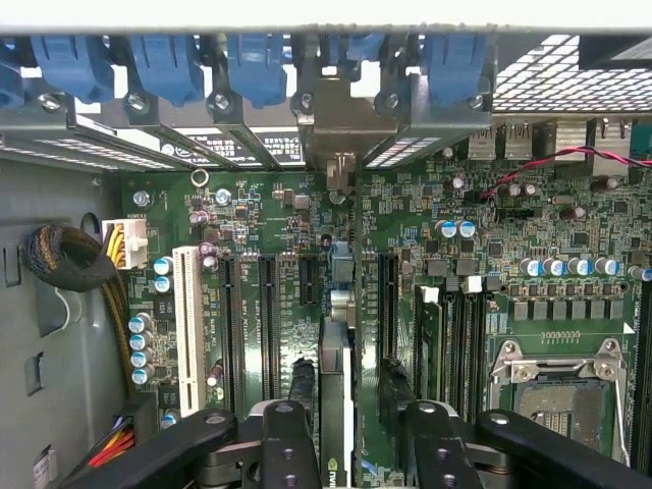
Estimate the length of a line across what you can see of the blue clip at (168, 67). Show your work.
True size ~ 1.2 cm
Edges: (139, 75), (195, 60)
Size in pixels = sqrt((195 - 139)**2 + (75 - 60)**2) = 58 px
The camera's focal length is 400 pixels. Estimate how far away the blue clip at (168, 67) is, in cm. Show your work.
Depth = focal length * true size / size in pixels = 400 * 1.2 / 58 = 8.3 cm
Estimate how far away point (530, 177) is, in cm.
20.7
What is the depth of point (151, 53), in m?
0.080
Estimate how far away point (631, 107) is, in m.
0.165
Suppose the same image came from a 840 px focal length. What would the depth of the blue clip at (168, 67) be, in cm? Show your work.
Depth = focal length * true size / size in pixels = 840 * 1.2 / 58 = 17.4 cm
